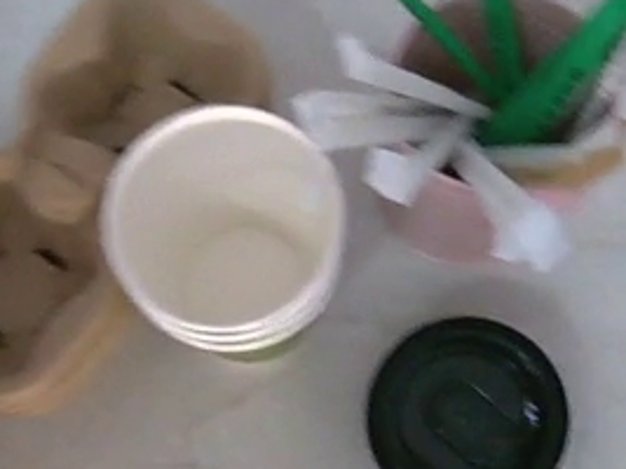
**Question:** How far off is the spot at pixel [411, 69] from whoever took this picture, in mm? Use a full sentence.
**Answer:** From the lens, the spot at pixel [411, 69] is about 403 mm away.

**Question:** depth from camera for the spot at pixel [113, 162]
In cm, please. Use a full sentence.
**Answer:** The spot at pixel [113, 162] is at a depth of 42.4 cm.

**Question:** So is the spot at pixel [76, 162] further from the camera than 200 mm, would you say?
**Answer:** Yes

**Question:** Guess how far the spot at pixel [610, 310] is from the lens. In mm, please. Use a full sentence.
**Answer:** The spot at pixel [610, 310] sits 473 mm from the camera.

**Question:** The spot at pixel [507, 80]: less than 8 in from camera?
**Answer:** No

